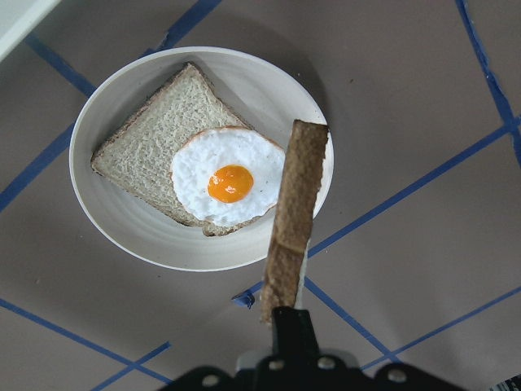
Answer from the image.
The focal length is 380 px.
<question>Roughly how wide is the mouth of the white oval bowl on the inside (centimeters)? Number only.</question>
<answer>19</answer>
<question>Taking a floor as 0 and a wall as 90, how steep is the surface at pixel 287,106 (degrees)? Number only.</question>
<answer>36</answer>
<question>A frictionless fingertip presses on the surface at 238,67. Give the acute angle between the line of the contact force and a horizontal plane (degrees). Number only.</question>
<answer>44</answer>
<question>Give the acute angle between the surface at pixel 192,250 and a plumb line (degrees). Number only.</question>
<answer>53</answer>
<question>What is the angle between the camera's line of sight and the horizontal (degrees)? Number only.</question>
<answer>54</answer>
